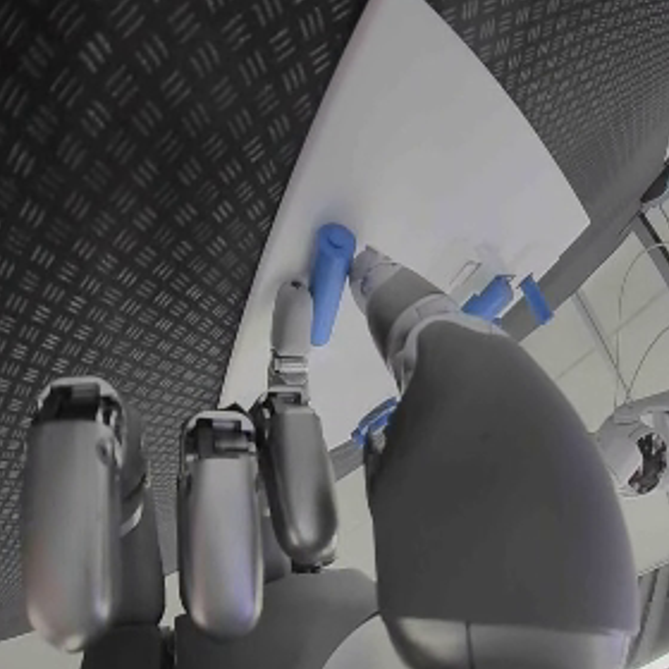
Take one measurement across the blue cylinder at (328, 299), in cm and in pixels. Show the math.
Actual size ≈ 4.7 cm
Endpoints: (322, 346), (338, 225)
Size in the image = √((338 - 322)² + (346 - 225)²) = 122 px
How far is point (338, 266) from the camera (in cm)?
11.1
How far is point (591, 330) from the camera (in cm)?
126.2
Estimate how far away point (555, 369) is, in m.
1.395
